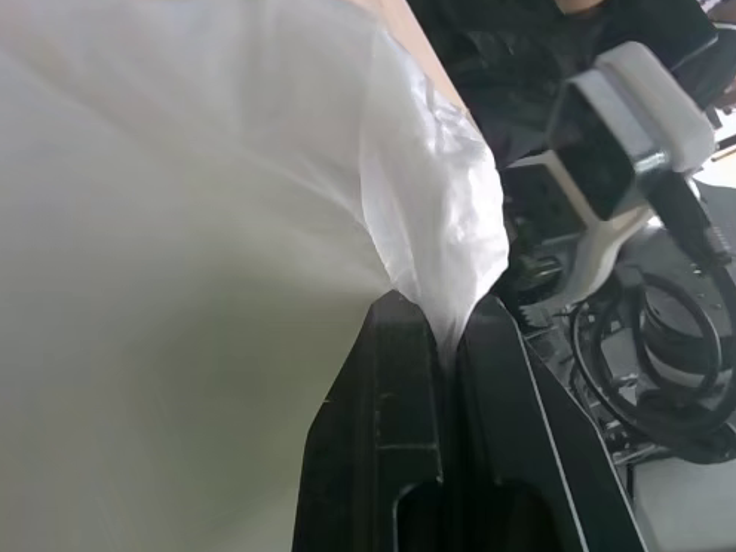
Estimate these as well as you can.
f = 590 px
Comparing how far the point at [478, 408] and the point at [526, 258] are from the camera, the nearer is the point at [478, 408].
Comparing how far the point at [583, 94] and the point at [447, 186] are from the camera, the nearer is the point at [447, 186].
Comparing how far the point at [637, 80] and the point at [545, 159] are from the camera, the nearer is the point at [637, 80].
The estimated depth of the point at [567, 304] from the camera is 10 inches.
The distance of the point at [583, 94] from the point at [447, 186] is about 6 inches.
